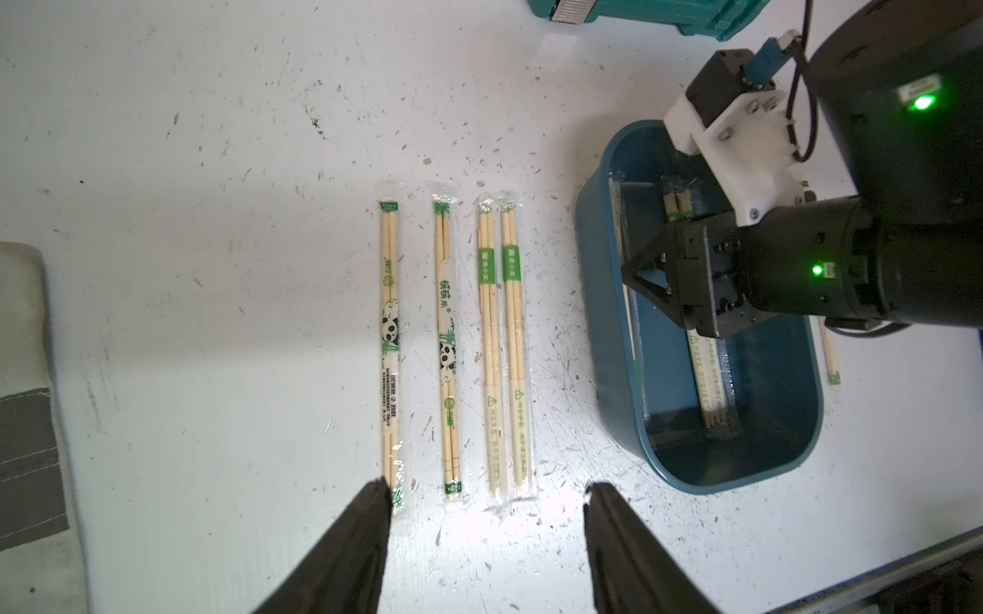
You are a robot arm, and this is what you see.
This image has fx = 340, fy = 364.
What's the remaining forward stroke to the smooth plastic tray at pixel (657, 427)? 15.1cm
